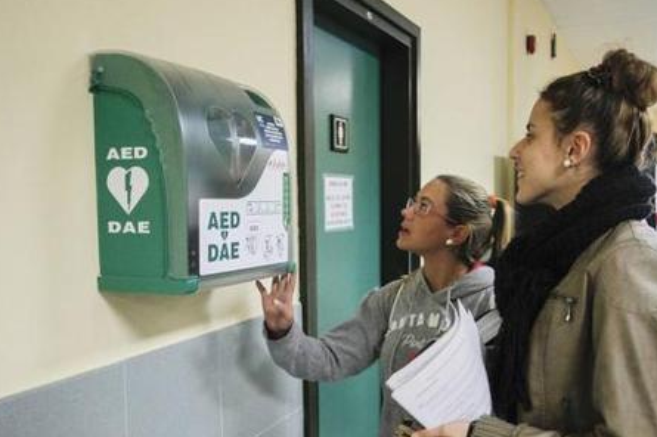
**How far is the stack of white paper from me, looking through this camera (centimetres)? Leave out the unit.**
139

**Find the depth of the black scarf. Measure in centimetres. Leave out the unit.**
145

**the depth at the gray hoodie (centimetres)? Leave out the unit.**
182

